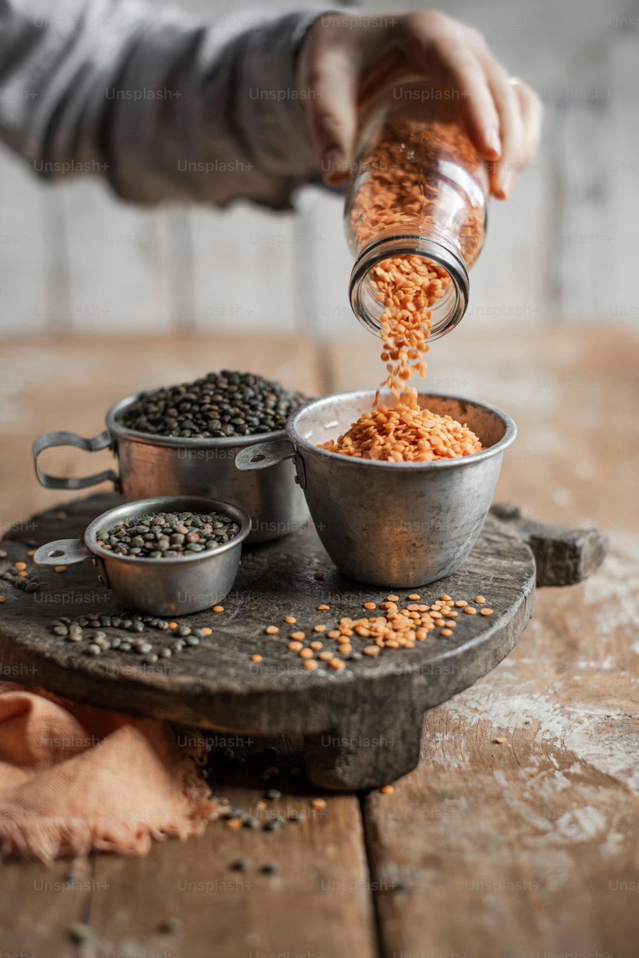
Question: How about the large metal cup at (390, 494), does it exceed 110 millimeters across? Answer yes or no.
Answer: No

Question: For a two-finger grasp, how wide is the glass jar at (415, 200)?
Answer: 57 millimeters

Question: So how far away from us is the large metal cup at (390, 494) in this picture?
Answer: 508 millimeters

